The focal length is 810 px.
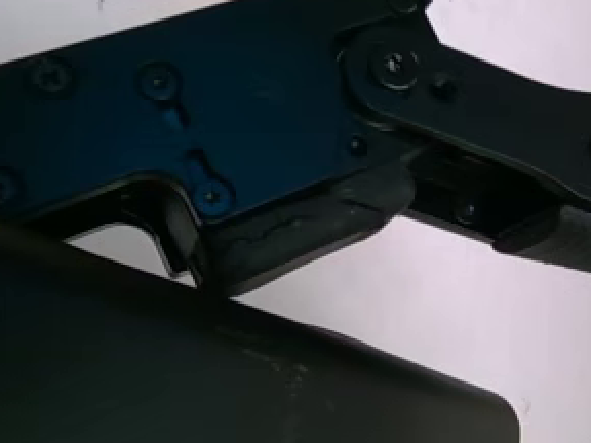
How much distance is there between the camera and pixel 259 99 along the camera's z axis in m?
0.088

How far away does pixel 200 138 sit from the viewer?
0.280ft

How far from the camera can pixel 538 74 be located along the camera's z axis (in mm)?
406

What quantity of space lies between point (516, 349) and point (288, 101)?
0.397 m

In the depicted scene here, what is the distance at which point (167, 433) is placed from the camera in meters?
0.065

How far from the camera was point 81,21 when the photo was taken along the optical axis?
8.31 inches

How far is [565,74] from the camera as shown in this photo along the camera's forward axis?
0.432m

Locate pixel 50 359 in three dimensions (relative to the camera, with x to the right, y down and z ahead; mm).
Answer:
(-17, 10, 60)

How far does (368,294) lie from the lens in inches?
12.96

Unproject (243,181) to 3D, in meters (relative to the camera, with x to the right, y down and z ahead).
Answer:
(-0.005, -0.004, 0.086)

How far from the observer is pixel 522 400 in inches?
18.67

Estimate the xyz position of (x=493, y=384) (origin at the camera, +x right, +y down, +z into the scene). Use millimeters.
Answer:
(110, 91, 439)

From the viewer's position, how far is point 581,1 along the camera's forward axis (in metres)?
0.429
